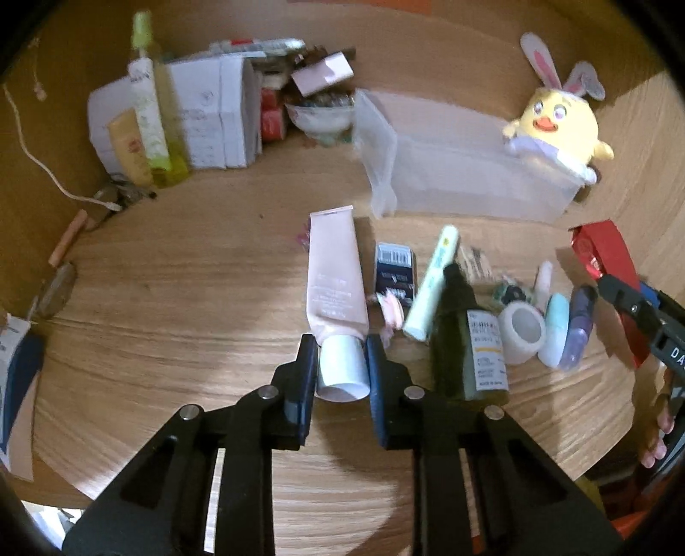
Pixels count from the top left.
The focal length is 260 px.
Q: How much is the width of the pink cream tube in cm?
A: 3.0 cm.
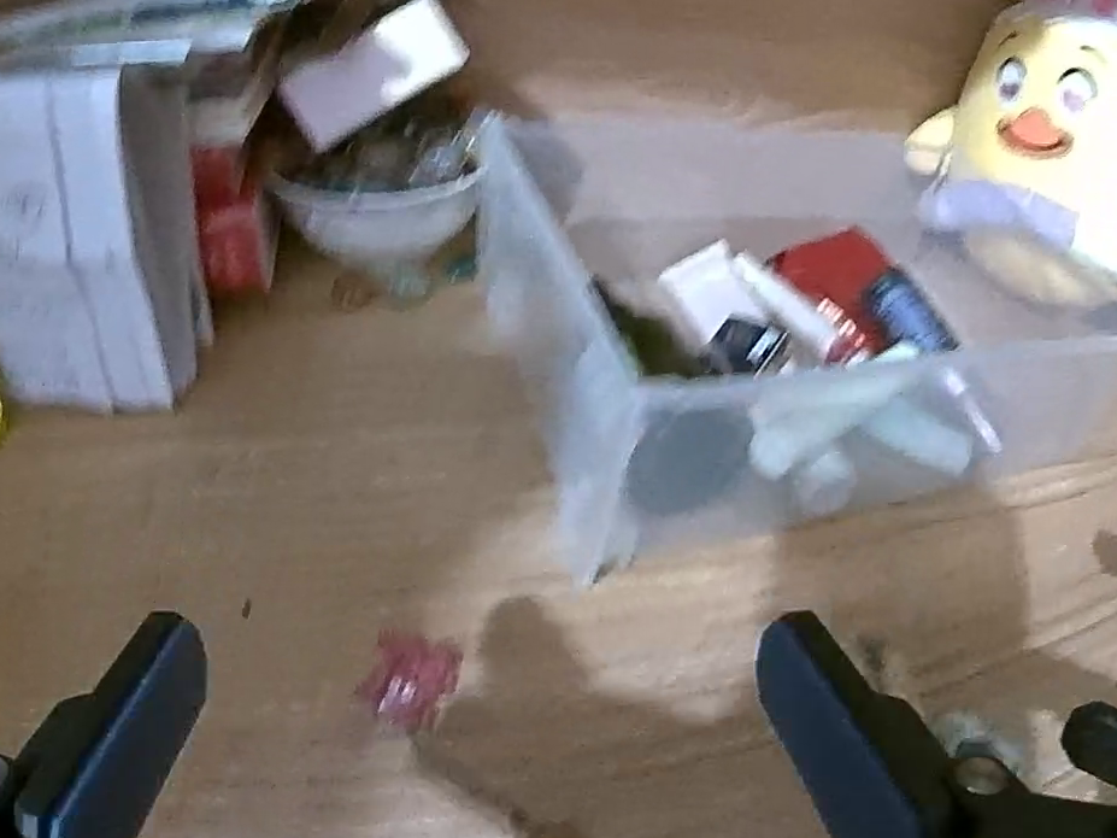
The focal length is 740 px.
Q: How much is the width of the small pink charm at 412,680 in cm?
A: 2.2 cm.
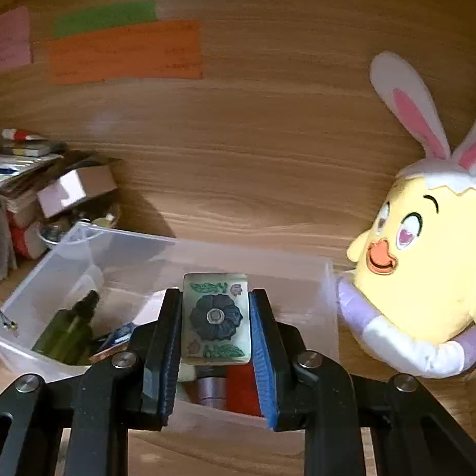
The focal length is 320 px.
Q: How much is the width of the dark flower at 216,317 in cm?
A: 1.9 cm.
